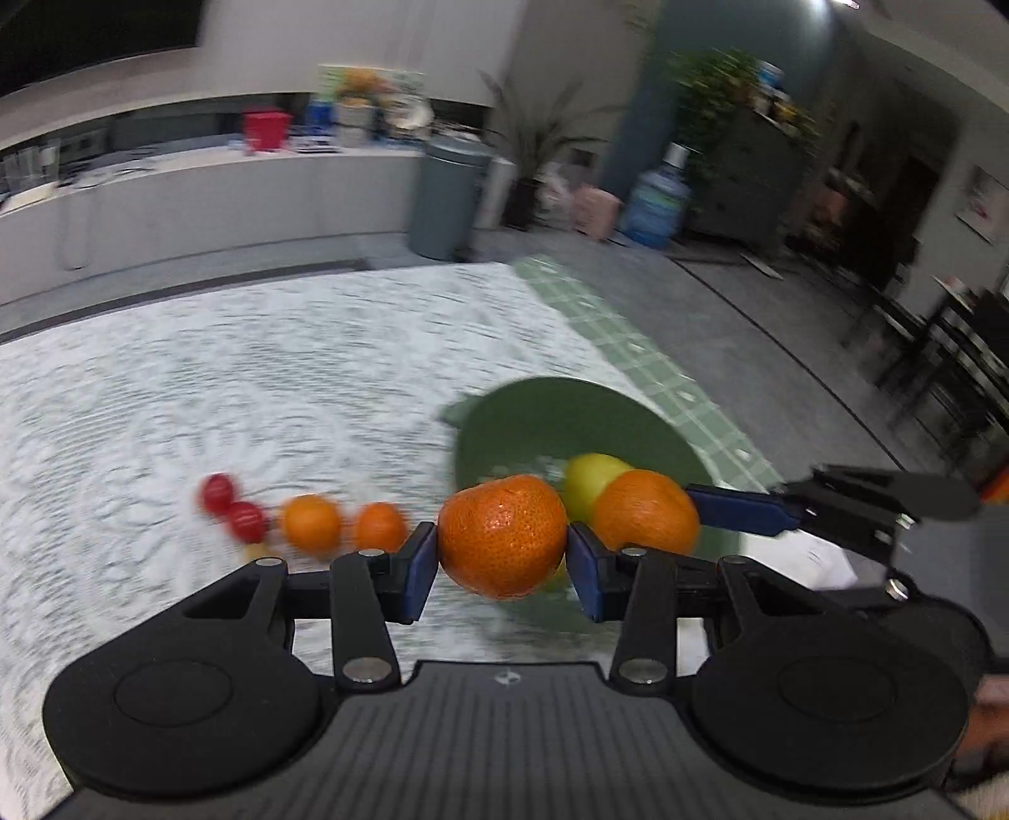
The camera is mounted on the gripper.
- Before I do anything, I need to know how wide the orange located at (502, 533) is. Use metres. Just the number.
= 0.038
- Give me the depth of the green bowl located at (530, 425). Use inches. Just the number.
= 14.5
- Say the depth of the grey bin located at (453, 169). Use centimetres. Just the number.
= 133.2
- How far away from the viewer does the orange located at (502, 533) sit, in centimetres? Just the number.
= 13.2
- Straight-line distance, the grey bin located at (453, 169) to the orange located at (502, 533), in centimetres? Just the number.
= 146.8
